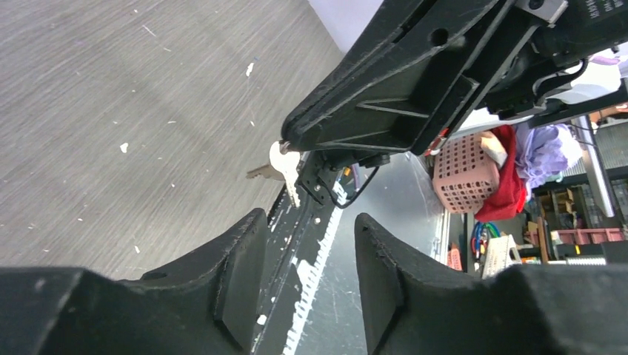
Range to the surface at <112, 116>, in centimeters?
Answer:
About 32.9 centimeters.
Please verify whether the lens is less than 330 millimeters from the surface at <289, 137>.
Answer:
Yep.
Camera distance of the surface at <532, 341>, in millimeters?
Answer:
About 32 millimeters.
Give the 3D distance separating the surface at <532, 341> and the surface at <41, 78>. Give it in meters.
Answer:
About 0.391 meters.
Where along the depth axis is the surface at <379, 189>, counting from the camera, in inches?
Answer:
About 28.0 inches.
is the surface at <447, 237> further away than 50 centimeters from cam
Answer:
Yep.
